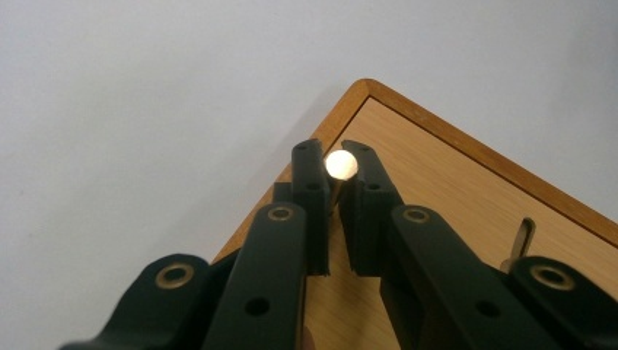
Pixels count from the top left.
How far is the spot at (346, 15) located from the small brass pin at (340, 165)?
123 millimetres

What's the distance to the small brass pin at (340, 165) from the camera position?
91 millimetres

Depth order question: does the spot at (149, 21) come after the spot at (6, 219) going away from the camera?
Yes

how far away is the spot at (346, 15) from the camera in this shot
177 millimetres

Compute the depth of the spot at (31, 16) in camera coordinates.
154 millimetres

